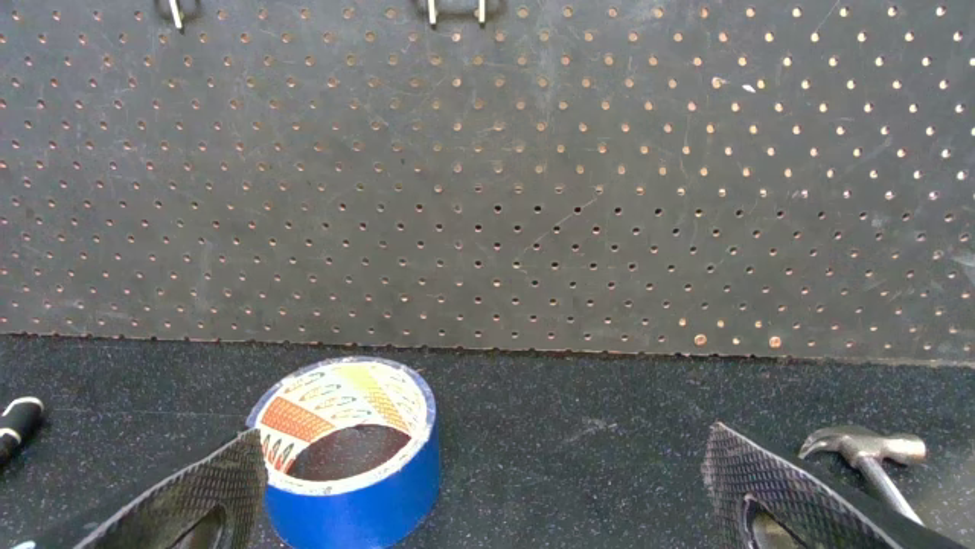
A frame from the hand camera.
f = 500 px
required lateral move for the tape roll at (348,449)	left
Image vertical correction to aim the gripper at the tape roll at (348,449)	down
